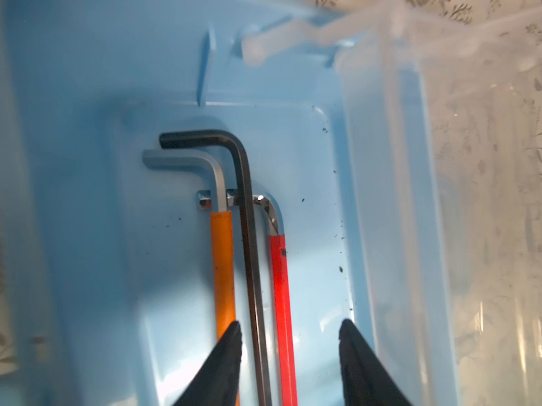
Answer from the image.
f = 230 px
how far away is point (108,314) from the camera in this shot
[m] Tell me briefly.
Approximately 0.123 m.
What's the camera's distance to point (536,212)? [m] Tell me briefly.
Point (536,212) sits about 0.291 m away.
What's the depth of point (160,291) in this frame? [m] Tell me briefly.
It's 0.129 m away.
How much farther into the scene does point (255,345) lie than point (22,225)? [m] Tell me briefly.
by 0.027 m
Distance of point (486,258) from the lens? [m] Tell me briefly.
Around 0.244 m.
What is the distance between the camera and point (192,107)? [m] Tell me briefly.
The depth is 0.136 m.
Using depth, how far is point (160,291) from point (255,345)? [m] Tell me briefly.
About 0.063 m, straight-line.
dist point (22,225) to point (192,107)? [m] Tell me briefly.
I get 0.093 m.
